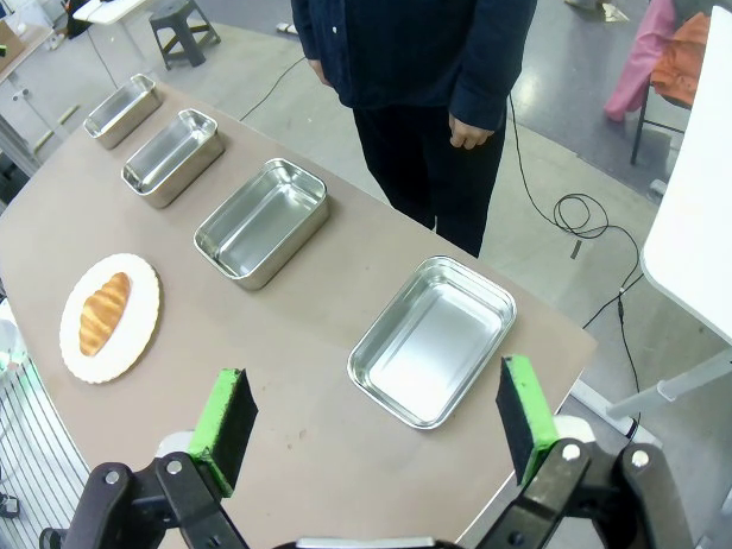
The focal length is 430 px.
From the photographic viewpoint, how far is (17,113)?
105.73 inches

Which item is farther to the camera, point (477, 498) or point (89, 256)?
point (89, 256)

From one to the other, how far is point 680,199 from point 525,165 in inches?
45.74

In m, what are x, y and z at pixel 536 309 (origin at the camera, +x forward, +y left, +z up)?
(0.509, -0.214, -0.043)

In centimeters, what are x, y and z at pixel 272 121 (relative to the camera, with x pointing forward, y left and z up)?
(204.8, 47.0, 77.3)

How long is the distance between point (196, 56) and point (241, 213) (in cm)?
240.2

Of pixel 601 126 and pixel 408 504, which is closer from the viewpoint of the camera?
pixel 408 504

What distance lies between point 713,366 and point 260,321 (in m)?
0.811

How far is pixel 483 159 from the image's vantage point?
36.16 inches

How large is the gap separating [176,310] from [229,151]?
302mm

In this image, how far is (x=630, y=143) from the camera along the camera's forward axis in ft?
5.265

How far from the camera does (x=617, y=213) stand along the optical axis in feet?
4.837

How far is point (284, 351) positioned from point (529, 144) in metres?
1.553

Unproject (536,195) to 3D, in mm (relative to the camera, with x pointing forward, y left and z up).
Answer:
(1575, -667, 310)

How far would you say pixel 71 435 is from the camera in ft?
1.722

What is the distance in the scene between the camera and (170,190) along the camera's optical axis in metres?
0.667

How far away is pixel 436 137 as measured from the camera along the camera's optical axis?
86.5 cm

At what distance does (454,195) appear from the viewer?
3.362ft

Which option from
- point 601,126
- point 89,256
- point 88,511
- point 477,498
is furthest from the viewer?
point 601,126

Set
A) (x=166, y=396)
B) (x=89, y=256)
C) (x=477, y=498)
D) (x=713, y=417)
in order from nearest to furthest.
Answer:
(x=477, y=498) → (x=166, y=396) → (x=89, y=256) → (x=713, y=417)

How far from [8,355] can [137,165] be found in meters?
0.581

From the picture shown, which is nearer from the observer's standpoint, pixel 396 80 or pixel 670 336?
pixel 396 80

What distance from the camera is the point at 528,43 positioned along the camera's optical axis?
1.982 m
